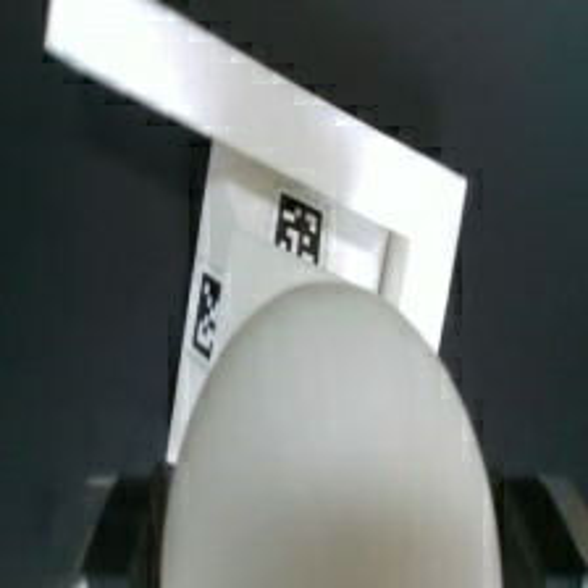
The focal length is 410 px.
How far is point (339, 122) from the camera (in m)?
0.17
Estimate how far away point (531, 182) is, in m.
0.21
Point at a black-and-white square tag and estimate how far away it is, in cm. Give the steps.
Position in the image: (297, 227)
Opposite edges: (274, 224), (323, 229)
Size in pixels = sqrt((323 - 274)^2 + (229 - 224)^2) = 49 px
Actual size: about 2.2 cm
Distance from the camera = focal length * actual size / size in pixels = 410 * 2.2 / 49 = 18.4 cm
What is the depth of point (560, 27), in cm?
20.4
